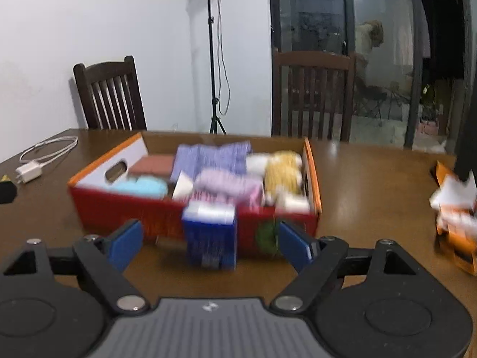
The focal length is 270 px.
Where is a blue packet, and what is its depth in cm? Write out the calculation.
Pixel: (209, 238)
Opposite edges: (184, 235), (237, 235)
Size in pixels = 237 - 184 = 53 px
True size ~ 5.5 cm
Depth = focal length * true size / size in pixels = 270 * 5.5 / 53 = 28.0 cm
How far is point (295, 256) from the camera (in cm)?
11.0
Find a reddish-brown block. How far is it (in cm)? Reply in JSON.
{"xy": [153, 164], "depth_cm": 48.1}
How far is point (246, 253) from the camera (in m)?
0.30
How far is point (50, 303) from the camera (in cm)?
4.8
